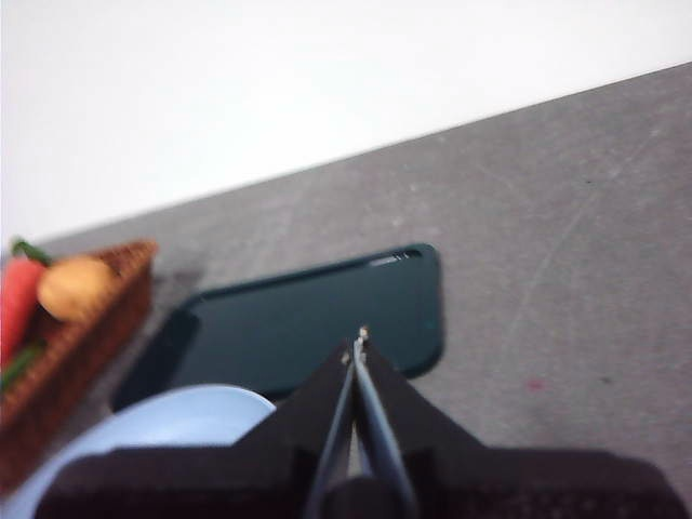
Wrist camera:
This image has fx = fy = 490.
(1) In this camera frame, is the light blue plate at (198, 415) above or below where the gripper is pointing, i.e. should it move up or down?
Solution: down
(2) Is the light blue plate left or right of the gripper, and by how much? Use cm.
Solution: left 10.8 cm
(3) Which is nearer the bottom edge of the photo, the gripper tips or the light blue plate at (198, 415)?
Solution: the light blue plate at (198, 415)
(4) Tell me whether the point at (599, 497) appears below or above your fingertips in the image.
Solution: below
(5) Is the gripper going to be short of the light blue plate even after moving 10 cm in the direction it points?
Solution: yes
